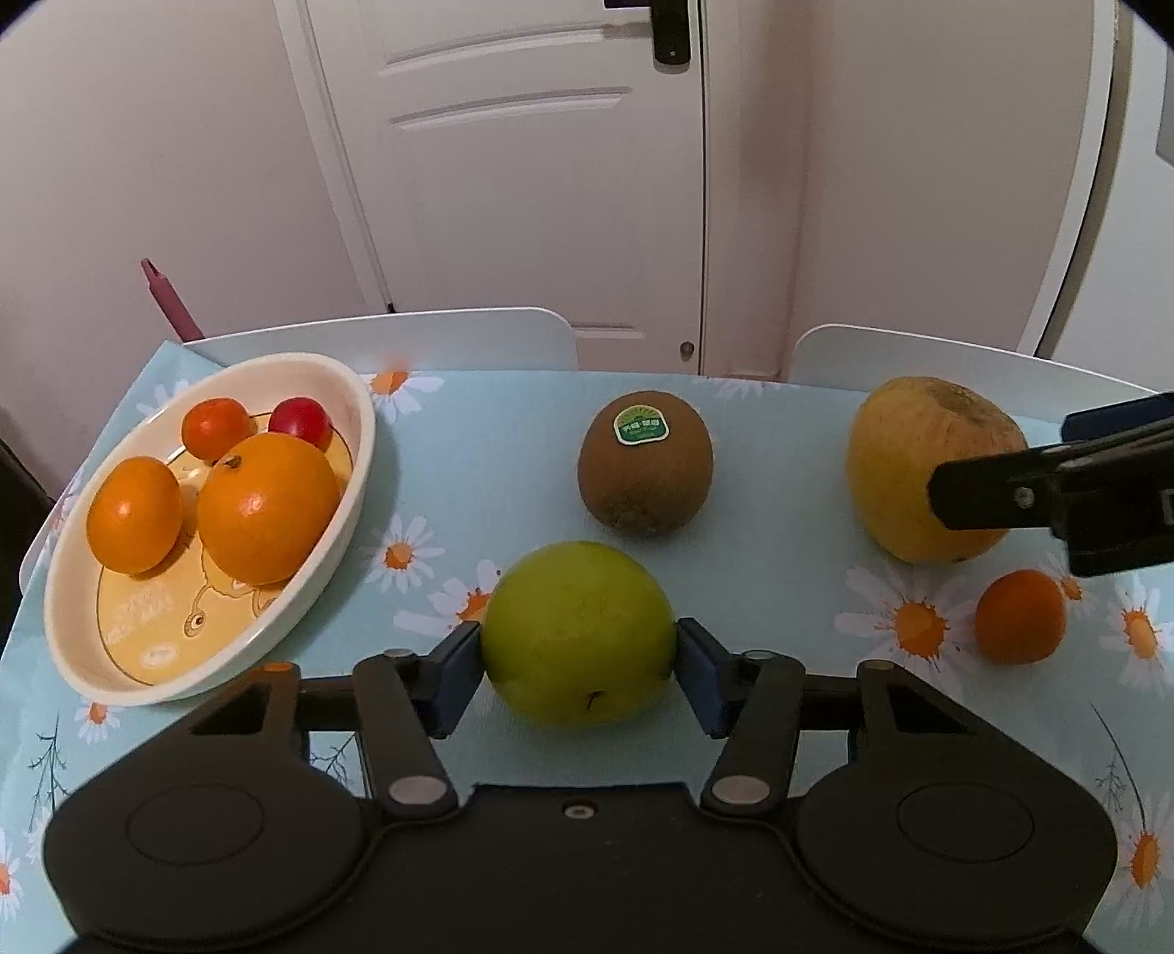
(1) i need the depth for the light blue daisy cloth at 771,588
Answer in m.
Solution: I'd say 0.188 meters.
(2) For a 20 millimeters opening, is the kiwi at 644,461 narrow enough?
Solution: Nope.
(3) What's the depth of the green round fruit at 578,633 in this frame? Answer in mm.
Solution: Estimated at 125 millimeters.
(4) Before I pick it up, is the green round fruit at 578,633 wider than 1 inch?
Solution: Yep.
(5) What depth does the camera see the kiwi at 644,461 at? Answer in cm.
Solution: It's 18.5 centimeters away.
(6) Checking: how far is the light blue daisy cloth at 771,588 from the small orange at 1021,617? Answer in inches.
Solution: Just about 3.7 inches.
